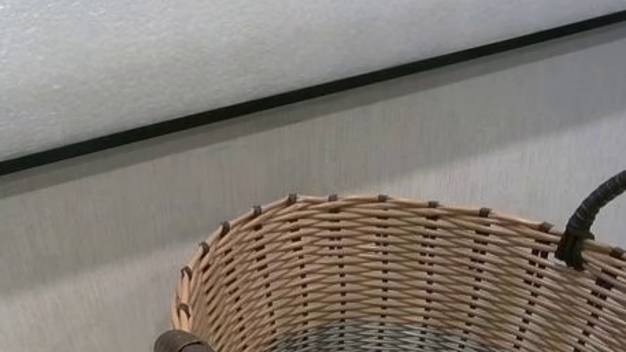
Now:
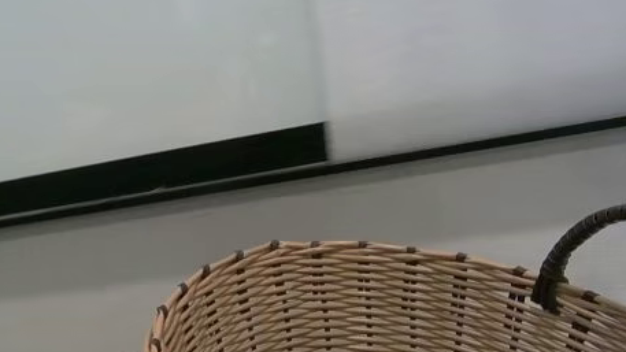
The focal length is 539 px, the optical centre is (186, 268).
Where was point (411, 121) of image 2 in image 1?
[451, 5]
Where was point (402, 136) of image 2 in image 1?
[439, 22]
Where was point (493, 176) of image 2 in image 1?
[527, 85]
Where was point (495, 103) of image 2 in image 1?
out of view
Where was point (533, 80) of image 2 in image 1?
out of view
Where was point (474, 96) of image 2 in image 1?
out of view
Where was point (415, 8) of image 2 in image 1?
out of view
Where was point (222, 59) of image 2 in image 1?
out of view
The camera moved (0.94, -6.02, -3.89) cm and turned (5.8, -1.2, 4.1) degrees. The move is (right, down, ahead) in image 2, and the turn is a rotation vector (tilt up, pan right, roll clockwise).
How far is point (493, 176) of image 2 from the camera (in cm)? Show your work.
In image 1: (527, 85)
Lens distortion: small
Without the rotation = (527, 85) rotated by (-5.8, 1.2, -4.1) degrees = (520, 118)
Disparity in y = 118 - 176 = -58 px
Pixels from centre = 118 - 268 = -150 px
Depth = (focal length × move down - pixels from centre × move ahead) / disparity = (539 × (-6.02) - (-150) × (-3.89)) / (-58) = (-3244.78 - 583.5) / (-58) = -3828.28 / (-58) = 66.0 cm
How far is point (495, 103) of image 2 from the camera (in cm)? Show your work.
In image 1: out of view, so can't triangulate
Estimated depth ≈ 59.5 cm
